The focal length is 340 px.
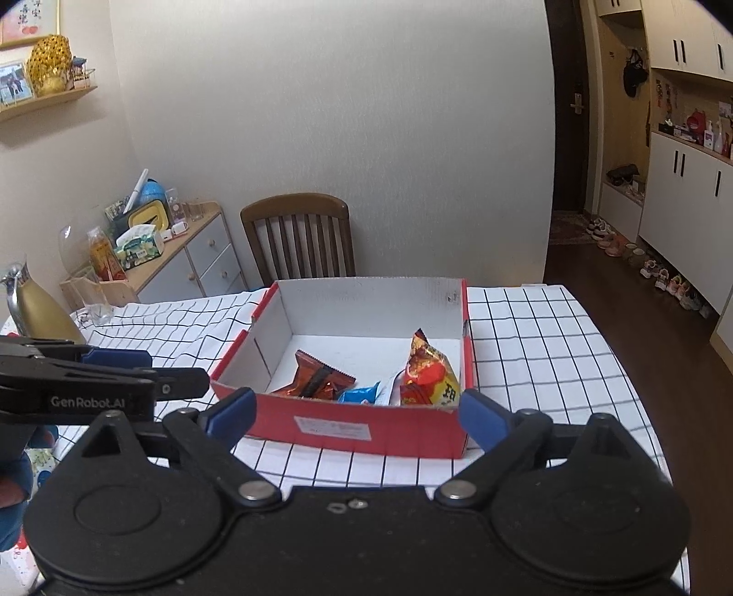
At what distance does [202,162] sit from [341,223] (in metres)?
0.60

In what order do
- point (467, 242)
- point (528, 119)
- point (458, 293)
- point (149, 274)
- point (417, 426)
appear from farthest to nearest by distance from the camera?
point (467, 242) → point (528, 119) → point (149, 274) → point (458, 293) → point (417, 426)

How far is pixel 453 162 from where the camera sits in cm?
105.3

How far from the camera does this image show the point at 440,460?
343mm

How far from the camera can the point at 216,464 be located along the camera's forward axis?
0.06 meters

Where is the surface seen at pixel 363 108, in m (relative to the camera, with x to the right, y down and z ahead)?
(0.013, -0.666, 0.968)

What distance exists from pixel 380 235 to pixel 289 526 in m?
1.24

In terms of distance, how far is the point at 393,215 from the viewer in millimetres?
1193

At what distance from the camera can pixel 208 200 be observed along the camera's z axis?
1.19m

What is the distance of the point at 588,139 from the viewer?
2120 millimetres

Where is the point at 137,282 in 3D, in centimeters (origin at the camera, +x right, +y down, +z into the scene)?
(-60.7, -8.4, 78.7)

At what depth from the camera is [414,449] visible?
1.103 feet

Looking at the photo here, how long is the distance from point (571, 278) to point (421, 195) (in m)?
1.31

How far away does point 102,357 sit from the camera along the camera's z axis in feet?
0.56

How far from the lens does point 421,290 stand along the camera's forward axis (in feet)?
1.50

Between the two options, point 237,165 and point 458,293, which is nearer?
point 458,293

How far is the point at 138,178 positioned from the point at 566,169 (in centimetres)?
300.0

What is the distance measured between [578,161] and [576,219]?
0.52 m

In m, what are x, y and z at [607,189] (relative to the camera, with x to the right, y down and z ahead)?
(2.024, -1.012, 2.115)

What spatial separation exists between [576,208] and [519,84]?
2173 mm

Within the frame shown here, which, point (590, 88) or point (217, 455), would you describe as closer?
point (217, 455)

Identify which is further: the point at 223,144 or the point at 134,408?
the point at 223,144

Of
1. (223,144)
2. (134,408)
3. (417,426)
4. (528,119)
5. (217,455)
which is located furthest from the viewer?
(223,144)
